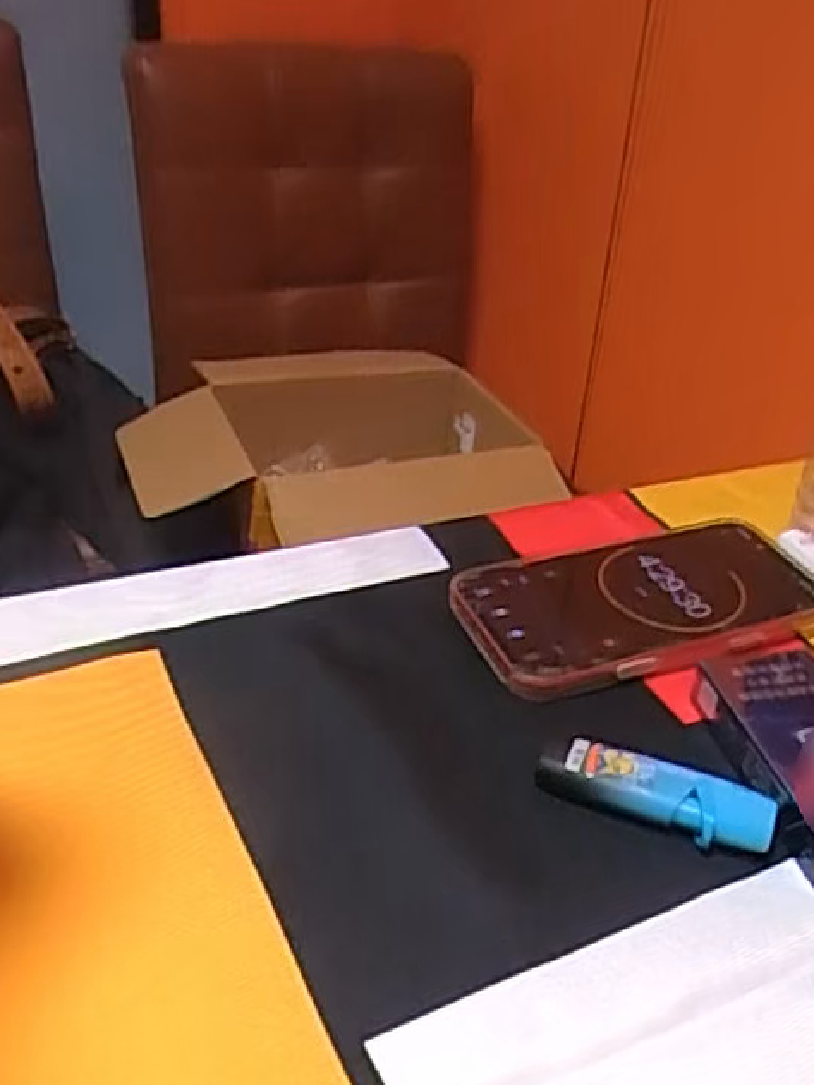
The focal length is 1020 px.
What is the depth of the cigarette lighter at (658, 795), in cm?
35.8
